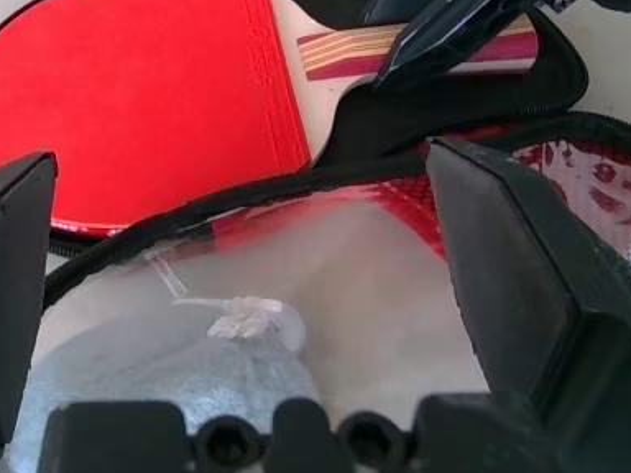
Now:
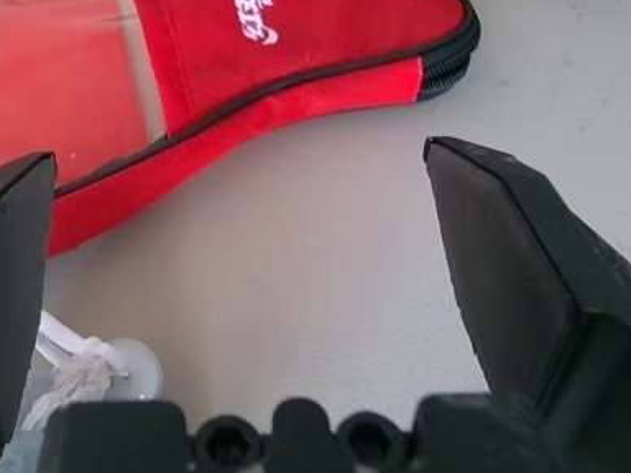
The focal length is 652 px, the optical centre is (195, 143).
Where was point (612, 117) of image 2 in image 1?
out of view
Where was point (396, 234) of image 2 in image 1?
hidden
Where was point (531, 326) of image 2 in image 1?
on the gripper
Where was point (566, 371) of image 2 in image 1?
on the gripper
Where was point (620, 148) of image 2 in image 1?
out of view
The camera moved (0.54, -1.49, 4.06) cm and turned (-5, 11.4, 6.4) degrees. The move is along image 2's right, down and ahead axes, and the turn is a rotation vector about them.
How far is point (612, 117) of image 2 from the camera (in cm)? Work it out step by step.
Same point in image 1: out of view, so can't triangulate
Depth by eye ≈ 26.6 cm
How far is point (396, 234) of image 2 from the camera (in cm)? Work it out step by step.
Same point in image 1: hidden, so can't triangulate
Depth by eye ≈ 23.1 cm
